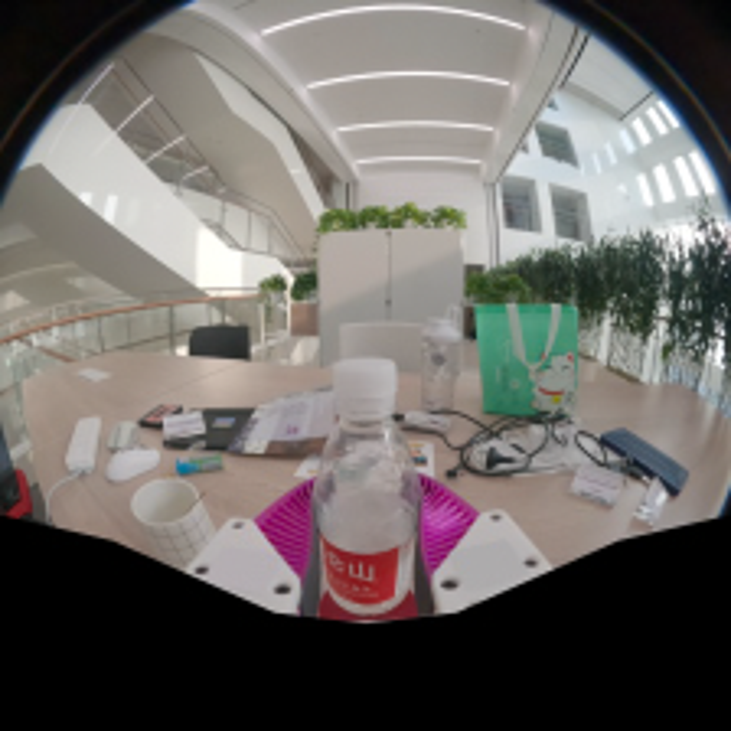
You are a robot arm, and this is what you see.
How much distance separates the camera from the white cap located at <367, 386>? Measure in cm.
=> 10.5
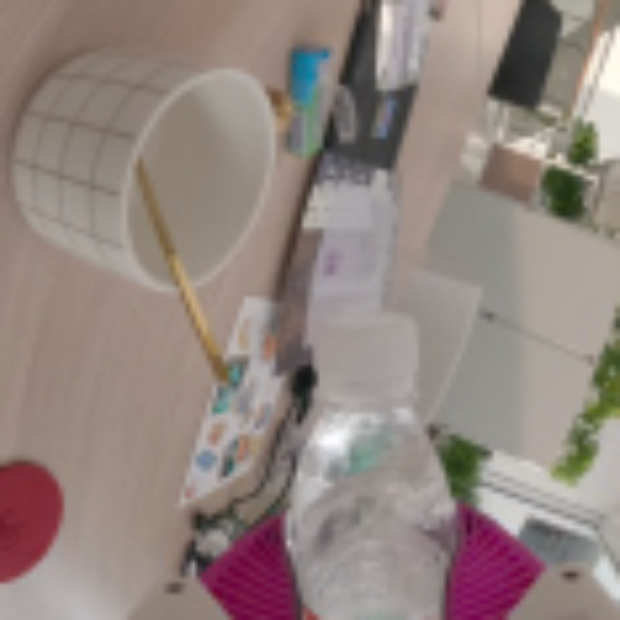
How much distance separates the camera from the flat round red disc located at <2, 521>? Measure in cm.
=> 18.9
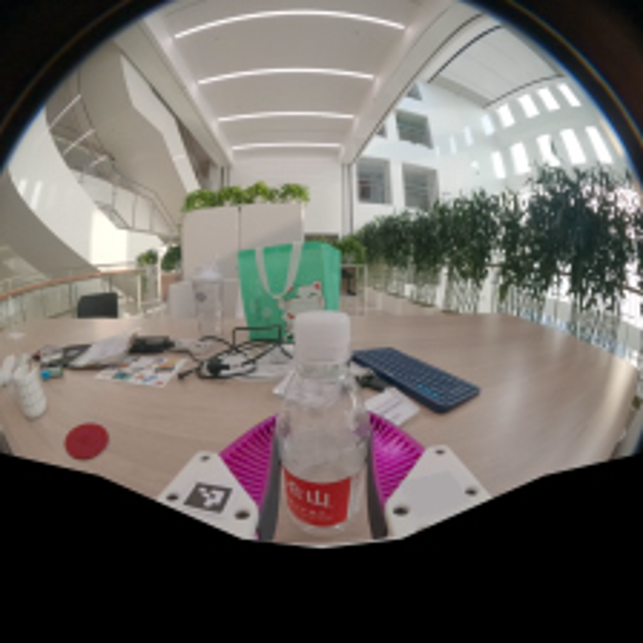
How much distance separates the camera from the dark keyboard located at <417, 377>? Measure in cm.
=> 41.6
